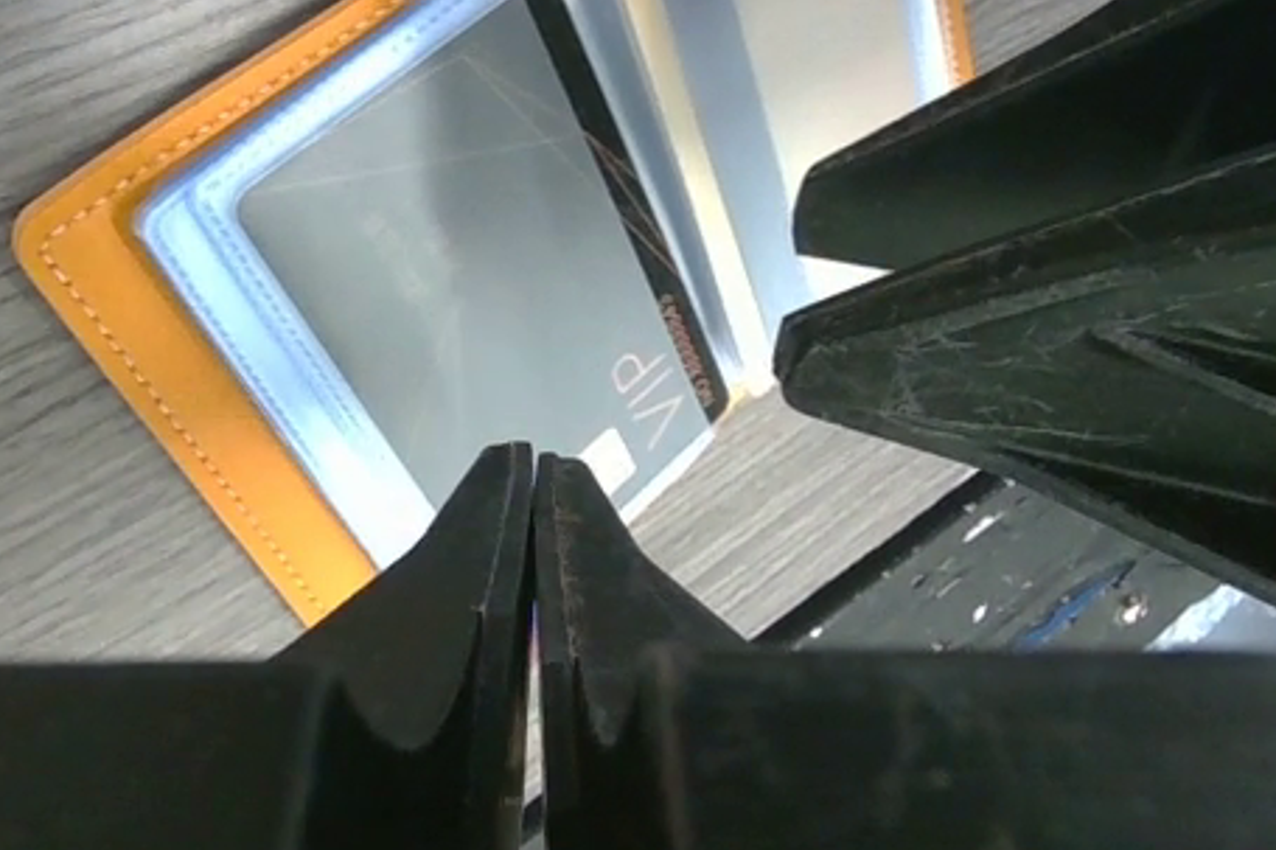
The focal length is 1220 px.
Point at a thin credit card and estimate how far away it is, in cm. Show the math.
Position in the image: (455, 234)
Edge pixels: (354, 393), (644, 196)
Apparent span = sqrt((644 - 354)^2 + (393 - 196)^2) = 351 px
Actual span: about 5.3 cm
Distance from the camera = focal length * actual span / apparent span = 1220 * 5.3 / 351 = 18.4 cm
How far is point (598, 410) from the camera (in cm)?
19.7
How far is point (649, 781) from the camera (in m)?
0.035
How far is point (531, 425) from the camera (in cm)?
19.0
